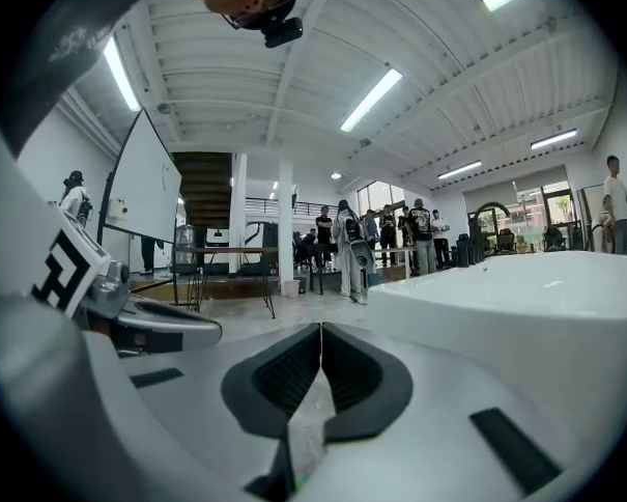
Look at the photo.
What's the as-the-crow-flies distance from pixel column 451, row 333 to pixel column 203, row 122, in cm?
Pixel column 203, row 122 lies at a distance from pixel column 451, row 333 of about 355 centimetres.
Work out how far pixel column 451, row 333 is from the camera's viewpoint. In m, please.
The camera is separated from pixel column 451, row 333 by 0.15 metres.
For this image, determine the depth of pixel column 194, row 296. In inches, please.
In camera coordinates, pixel column 194, row 296 has a depth of 84 inches.
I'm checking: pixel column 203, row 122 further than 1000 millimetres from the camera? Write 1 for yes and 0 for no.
1
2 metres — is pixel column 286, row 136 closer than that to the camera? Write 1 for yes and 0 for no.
0
